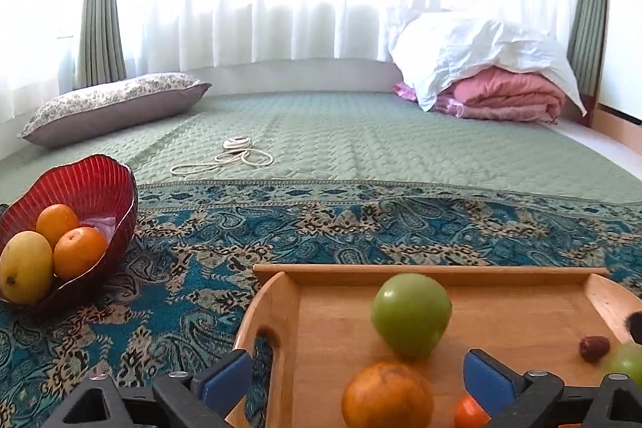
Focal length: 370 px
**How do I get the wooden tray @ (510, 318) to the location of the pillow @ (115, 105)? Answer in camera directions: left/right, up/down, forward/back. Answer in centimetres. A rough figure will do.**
92 centimeters to the left, 55 centimeters up, 59 centimeters forward

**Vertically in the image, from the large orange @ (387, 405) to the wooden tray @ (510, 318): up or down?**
Up

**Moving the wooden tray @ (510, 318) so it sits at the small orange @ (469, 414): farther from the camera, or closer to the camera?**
Closer

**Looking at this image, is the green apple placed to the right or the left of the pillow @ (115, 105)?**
Right

